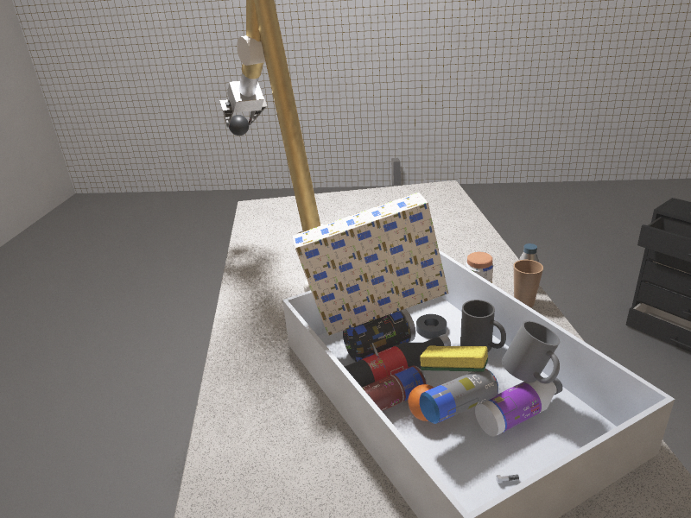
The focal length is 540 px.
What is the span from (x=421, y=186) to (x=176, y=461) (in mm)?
1296

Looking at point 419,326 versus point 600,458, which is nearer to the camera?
point 600,458

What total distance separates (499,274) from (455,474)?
65.5 centimetres

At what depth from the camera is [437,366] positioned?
0.945m

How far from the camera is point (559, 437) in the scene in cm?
92.0

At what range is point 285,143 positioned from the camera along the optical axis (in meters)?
1.209

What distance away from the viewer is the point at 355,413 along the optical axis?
0.927 metres

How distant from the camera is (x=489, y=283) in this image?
3.747ft

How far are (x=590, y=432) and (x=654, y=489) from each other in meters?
0.127

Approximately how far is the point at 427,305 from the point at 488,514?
25.34 inches

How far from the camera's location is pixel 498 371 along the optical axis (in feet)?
3.520

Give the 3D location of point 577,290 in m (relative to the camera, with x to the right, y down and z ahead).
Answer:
(1.124, 0.153, 2.615)

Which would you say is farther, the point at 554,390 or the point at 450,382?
the point at 554,390

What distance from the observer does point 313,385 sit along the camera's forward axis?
1077mm

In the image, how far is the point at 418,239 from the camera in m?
1.025

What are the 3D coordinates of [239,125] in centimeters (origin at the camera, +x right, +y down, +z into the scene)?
(-27.3, -34.4, 139.3)

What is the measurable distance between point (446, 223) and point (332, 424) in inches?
34.86

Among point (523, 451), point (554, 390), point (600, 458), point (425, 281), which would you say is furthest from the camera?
point (425, 281)

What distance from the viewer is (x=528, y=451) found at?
0.899 m

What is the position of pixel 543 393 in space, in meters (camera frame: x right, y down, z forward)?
(0.346, 0.234, 0.942)

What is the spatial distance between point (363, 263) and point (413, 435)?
0.323 m

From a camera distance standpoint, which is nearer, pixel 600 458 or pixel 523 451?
pixel 600 458

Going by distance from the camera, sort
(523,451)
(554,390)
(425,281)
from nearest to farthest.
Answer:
(523,451), (554,390), (425,281)
